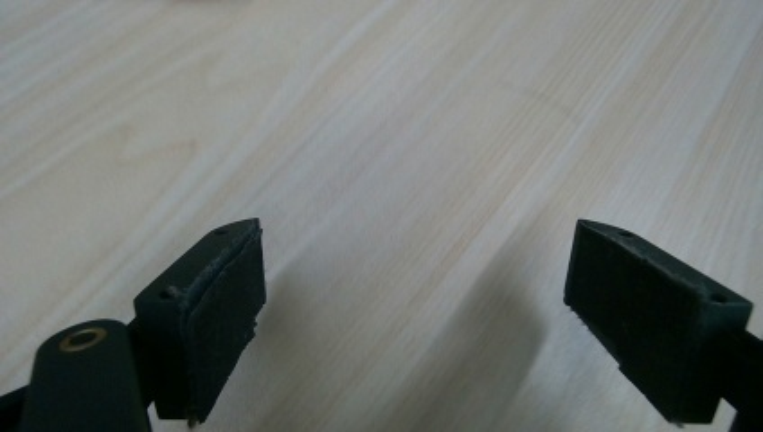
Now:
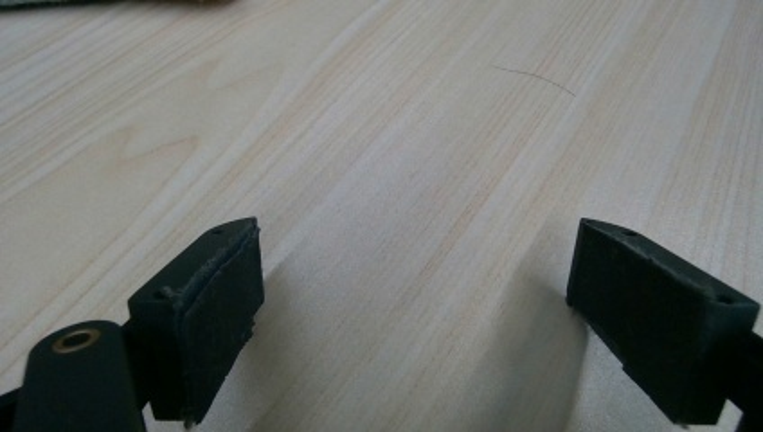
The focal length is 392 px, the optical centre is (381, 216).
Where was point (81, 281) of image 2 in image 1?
[82, 288]
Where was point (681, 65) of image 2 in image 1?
[692, 95]
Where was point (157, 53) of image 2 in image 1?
[156, 41]
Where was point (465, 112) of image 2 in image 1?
[469, 132]
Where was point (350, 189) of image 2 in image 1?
[348, 209]
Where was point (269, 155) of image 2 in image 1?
[269, 166]
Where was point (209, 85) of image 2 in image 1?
[210, 83]
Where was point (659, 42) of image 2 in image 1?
[674, 66]
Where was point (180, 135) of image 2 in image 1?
[180, 138]
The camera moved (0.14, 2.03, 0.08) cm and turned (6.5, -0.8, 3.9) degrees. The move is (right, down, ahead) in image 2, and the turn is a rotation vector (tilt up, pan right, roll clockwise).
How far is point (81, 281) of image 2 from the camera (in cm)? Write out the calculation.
In image 1: (82, 288)
Lens distortion: small
Without the rotation = (82, 288) rotated by (-6.5, 0.8, -3.9) degrees = (89, 355)
Parallax in y = 355 - 281 = 74 px
Pixels from centre = 355 - 216 = 139 px
Depth = (focal length * move down - pixels from centre * move ahead) / parallax = (392 * 2.03 - 139 * 0.08) / 74 = (795.76 - 11.12) / 74 = 784.64 / 74 = 10.6 cm
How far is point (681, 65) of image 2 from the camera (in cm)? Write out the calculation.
In image 1: (692, 95)
Lens distortion: small
Without the rotation = (692, 95) rotated by (-6.5, 0.8, -3.9) degrees = (684, 121)
Parallax in y = 121 - 65 = 56 px
Pixels from centre = 121 - 216 = -95 px
Depth = (focal length * move down - pixels from centre * move ahead) / parallax = (392 * 2.03 - (-95) * 0.08) / 56 = (795.76 - (-7.6)) / 56 = 803.36 / 56 = 14.3 cm
